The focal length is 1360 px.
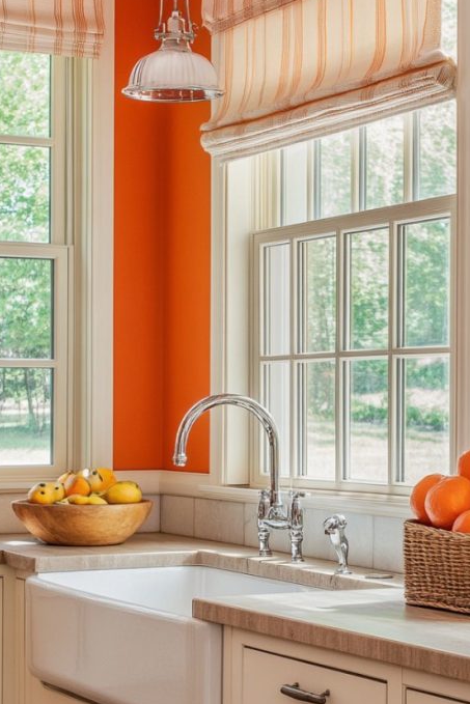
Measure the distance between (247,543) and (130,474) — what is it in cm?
64

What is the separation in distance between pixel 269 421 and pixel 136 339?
104 centimetres

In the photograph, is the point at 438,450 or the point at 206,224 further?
the point at 206,224

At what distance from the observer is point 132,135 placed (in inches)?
172

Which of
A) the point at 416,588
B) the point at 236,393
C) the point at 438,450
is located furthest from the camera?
the point at 236,393

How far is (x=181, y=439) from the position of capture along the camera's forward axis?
10.5ft

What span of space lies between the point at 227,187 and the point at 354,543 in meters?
1.22

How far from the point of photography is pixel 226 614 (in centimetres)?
252

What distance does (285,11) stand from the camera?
366cm

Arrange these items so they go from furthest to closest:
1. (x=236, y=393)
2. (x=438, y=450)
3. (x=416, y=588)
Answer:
(x=236, y=393) > (x=438, y=450) > (x=416, y=588)

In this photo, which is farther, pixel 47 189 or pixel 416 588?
pixel 47 189

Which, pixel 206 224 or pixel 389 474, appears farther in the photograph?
pixel 206 224

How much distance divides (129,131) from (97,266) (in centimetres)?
45

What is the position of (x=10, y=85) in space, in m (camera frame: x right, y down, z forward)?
(-0.69, -0.83, 4.29)

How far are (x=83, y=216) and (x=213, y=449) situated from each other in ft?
2.90

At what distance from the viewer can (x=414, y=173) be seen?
3.33 meters

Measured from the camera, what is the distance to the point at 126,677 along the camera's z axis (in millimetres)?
2845

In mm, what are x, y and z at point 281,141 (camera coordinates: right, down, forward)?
(125, -560, 3649)

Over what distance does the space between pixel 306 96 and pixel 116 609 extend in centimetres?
142

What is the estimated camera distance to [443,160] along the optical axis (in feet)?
10.6

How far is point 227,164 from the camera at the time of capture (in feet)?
13.1

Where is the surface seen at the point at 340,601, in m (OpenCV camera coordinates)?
(0.20, 0.48, 2.58)

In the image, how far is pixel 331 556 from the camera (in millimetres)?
3421
